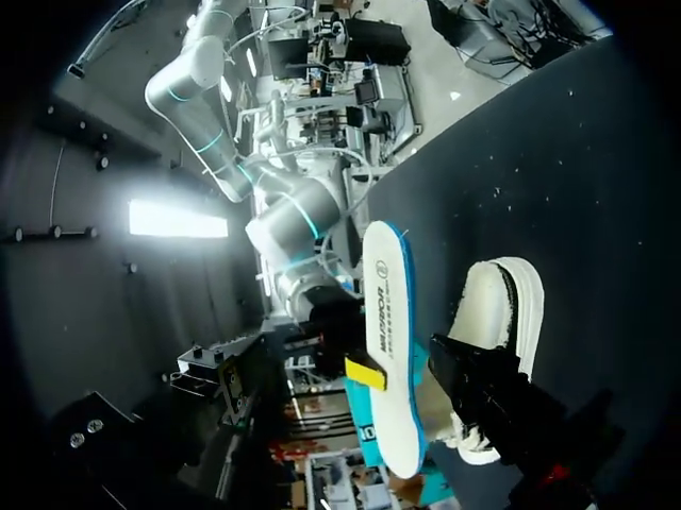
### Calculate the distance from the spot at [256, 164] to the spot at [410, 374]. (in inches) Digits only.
24.4

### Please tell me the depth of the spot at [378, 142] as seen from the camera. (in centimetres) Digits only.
245.3

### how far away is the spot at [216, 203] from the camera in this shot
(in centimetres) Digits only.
348.4

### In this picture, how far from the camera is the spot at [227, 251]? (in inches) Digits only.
172.8

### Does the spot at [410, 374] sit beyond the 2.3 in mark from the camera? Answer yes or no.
Yes

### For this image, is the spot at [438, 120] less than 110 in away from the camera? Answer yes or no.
Yes

